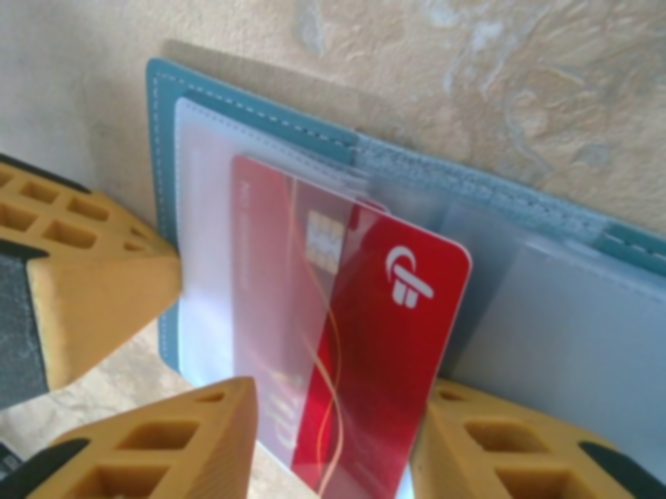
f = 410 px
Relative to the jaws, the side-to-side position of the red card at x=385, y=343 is 0.010 m to the right.
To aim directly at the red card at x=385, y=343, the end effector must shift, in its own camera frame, up.
